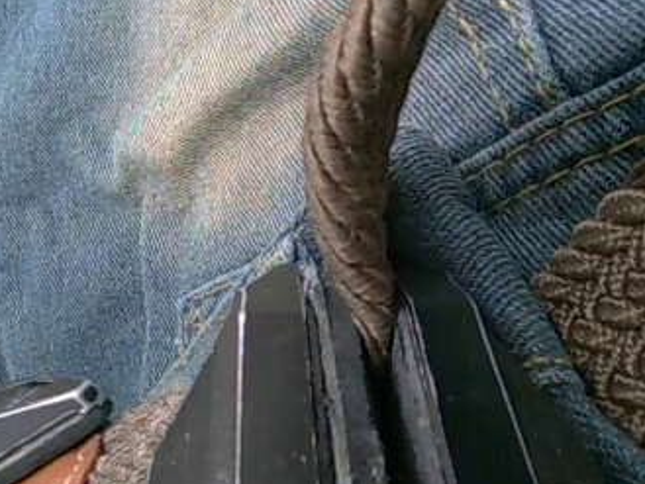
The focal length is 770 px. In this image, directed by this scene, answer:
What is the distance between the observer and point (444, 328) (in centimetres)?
7.5

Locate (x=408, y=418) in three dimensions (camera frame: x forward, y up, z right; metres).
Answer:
(0.069, -0.016, 0.008)

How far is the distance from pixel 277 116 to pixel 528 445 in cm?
8.4

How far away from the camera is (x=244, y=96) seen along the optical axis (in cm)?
13.9

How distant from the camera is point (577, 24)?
9.1 cm

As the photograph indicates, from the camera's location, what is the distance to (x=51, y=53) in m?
0.202

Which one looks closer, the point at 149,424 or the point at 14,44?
the point at 149,424

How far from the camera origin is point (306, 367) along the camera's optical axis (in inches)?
2.78

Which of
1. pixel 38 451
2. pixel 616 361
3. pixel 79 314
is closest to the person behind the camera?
pixel 616 361

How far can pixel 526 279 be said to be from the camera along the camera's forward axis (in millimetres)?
95

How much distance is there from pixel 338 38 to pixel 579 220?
3.9 cm

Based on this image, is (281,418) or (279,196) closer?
(281,418)

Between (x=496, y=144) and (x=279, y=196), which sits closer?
(x=496, y=144)

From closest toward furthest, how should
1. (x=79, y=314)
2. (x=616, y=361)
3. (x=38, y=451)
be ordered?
(x=616, y=361), (x=38, y=451), (x=79, y=314)

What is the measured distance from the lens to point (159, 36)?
0.170 m

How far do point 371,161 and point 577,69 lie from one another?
0.031 m

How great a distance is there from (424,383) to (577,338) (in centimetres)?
2.7

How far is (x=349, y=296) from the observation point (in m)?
0.082

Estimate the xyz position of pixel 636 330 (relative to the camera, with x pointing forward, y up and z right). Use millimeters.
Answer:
(82, -9, 33)

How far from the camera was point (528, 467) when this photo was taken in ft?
0.205

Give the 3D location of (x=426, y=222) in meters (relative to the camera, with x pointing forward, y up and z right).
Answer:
(0.099, 0.003, 0.013)

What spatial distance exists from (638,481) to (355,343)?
0.032m
